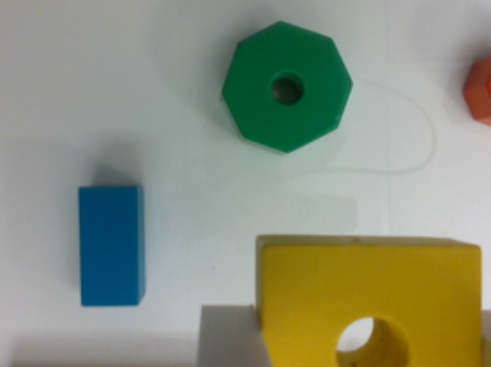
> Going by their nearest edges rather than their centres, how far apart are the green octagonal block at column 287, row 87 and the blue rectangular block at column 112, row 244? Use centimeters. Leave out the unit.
5.7
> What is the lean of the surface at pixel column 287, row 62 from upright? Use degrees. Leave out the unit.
89
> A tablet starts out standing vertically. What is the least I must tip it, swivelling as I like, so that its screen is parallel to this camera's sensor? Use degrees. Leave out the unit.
87
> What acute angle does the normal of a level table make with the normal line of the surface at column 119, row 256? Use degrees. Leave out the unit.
2
